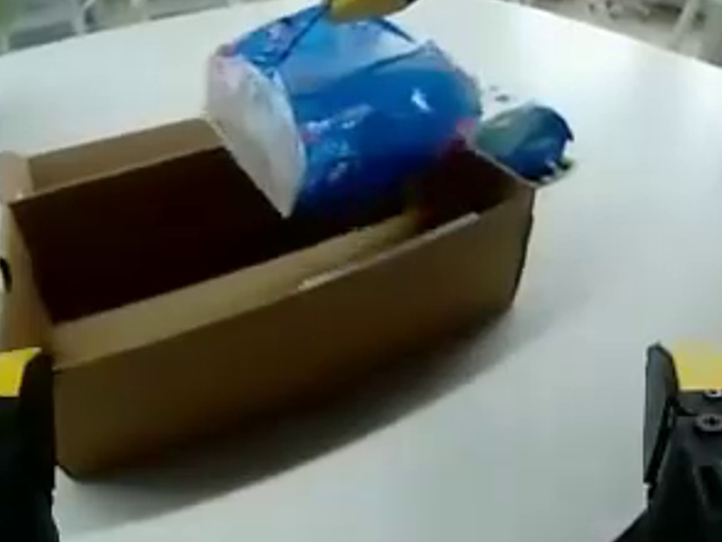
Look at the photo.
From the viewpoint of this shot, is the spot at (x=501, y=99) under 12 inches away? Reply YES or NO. NO.
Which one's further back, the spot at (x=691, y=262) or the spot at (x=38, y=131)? The spot at (x=38, y=131).
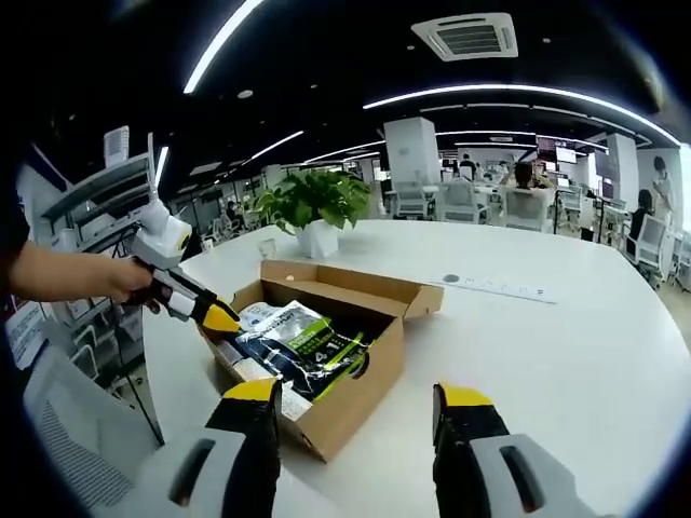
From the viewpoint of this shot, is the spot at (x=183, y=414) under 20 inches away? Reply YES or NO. YES.
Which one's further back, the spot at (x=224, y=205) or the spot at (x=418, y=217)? The spot at (x=224, y=205).
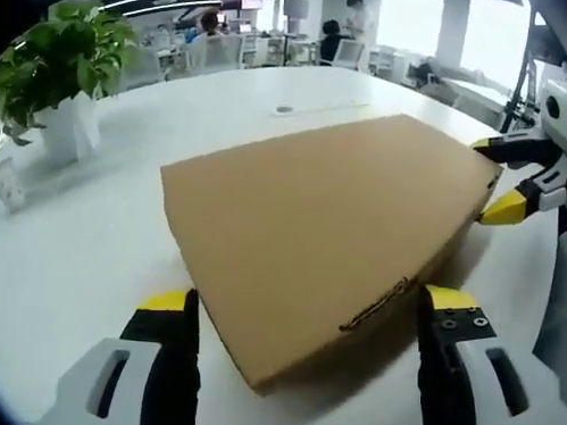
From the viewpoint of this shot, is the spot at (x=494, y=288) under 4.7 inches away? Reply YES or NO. NO.
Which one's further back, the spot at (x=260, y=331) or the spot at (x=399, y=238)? The spot at (x=399, y=238).
